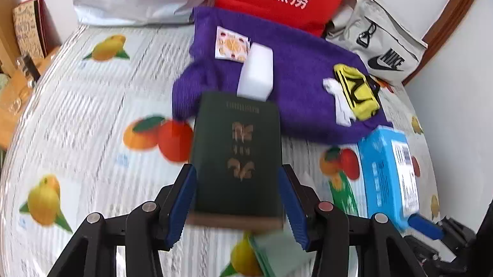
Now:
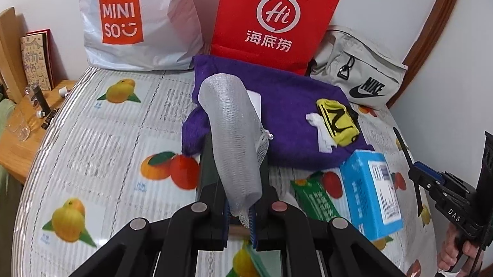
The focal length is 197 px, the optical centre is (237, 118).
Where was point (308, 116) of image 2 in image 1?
[324, 82]
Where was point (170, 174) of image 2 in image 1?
[158, 143]
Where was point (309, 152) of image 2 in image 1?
[326, 123]
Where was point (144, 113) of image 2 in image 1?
[133, 71]
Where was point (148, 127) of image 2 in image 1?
[135, 88]
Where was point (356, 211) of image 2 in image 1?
[374, 197]
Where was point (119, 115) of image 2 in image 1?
[103, 74]
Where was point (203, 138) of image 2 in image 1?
[198, 98]
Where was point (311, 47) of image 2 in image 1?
[329, 6]
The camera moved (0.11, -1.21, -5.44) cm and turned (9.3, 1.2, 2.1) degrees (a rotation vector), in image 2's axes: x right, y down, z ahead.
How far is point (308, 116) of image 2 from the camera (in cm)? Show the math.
Same point in image 1: (324, 82)
Lens distortion: too large to triangulate
Estimated depth ≈ 36.7 cm
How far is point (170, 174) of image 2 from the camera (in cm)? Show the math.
Same point in image 1: (158, 143)
Lens distortion: too large to triangulate
Estimated depth ≈ 24.8 cm
